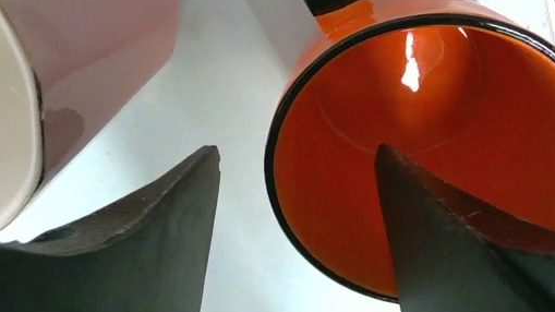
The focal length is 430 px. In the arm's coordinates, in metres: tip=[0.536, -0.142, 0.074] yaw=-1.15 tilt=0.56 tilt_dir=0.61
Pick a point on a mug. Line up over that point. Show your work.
Mug: pixel (412, 69)
Spot straight below the gripper: (297, 152)
Error right in the image ~ 0.044 m
Error up in the image ~ 0.019 m
Image right, in the arm's axes = (cos(yaw), sin(yaw)) = (cos(-1.15), sin(-1.15)) = (0.408, -0.913)
Image up, in the arm's axes = (-sin(yaw), cos(yaw)) = (0.913, 0.408)
Move = error right * image right + error up * image up = 0.044 * (0.408, -0.913) + 0.019 * (0.913, 0.408) = (0.035, -0.032) m
Goal = tip + move = (0.536, -0.142) + (0.035, -0.032) = (0.571, -0.174) m
Length of the move = sqrt(0.035**2 + (-0.032)**2) = 0.047 m
Lined up before moving (within 0.02 m)? 0.047 >= 0.02, so no
